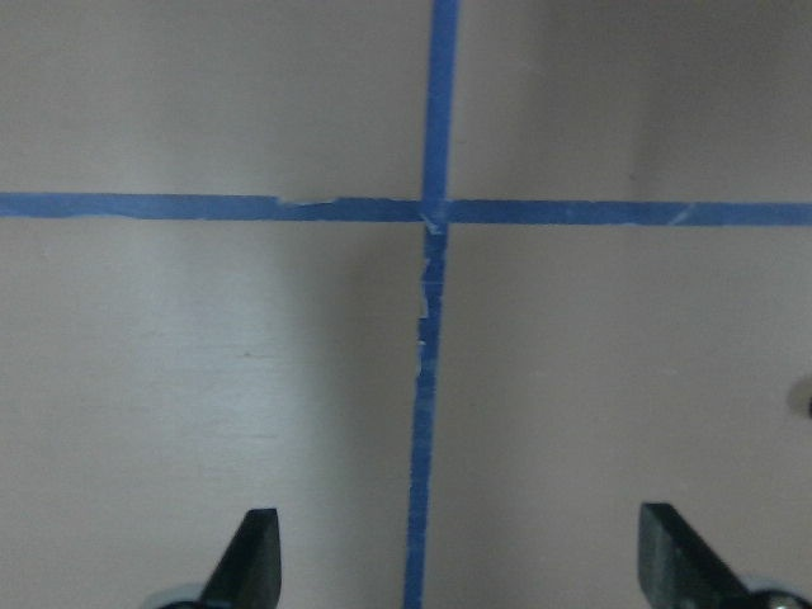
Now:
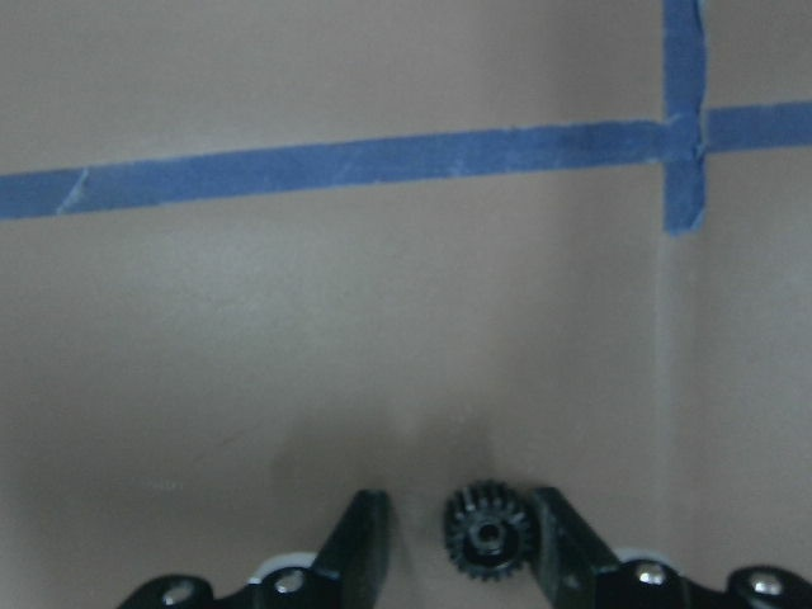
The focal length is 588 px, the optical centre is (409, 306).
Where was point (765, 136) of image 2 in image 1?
out of view
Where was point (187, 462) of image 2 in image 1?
[682, 360]
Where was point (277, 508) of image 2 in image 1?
[720, 388]
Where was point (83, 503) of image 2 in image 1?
[620, 377]
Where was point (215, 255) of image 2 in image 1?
[734, 253]
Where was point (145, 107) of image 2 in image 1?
[726, 172]
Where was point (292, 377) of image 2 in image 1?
[752, 321]
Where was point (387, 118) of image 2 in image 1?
out of view
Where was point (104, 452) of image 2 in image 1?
[641, 351]
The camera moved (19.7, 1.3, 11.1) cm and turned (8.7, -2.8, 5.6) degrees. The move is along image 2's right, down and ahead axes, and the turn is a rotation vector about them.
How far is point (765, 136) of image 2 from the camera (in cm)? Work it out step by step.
In image 1: out of view, so can't triangulate
Depth by eye ≈ 13.5 cm
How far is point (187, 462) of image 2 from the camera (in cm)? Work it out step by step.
In image 1: (682, 360)
Lens distortion: small
Corrected for the turn = (682, 360) rotated by (-8.7, 2.8, -5.6) degrees = (733, 424)
Parallax in x = 733 − 187 = 546 px
Pixels from centre = 733 − 409 = 324 px
Depth = (focal length × move right − pixels from centre × move ahead) ÷ parallax = (588 × 19.7 − 324 × 11.1) ÷ 546 = (11583.6 − 3596.4) ÷ 546 = 7987.2 ÷ 546 = 14.6 cm
